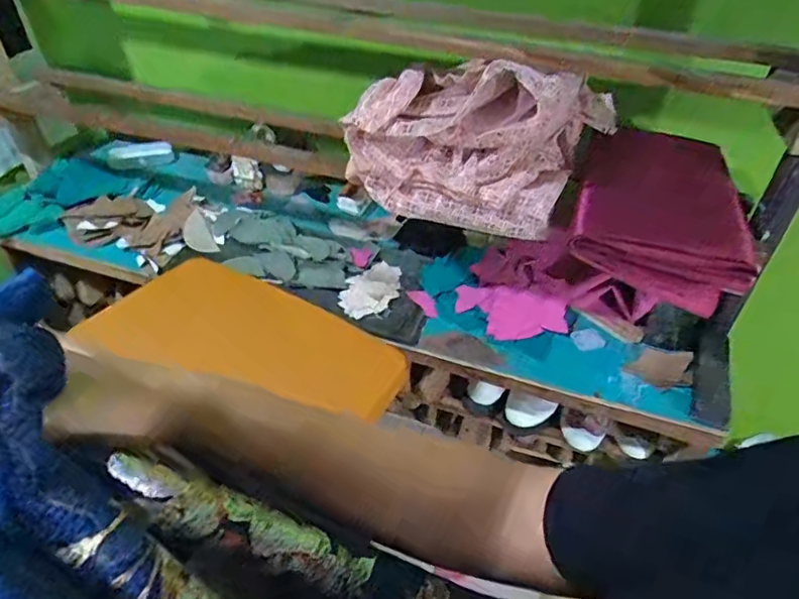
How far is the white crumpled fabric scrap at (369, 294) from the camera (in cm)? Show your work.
Opposite edges: (338, 305), (401, 270)
True size ≈ 14.1 cm
Size in the image = √((401 − 338)² + (305 − 270)²) = 72 px
Focal length ≈ 560 px
Depth = focal length × true size / size in the image = 560 × 14.1 / 72 = 109.7 cm
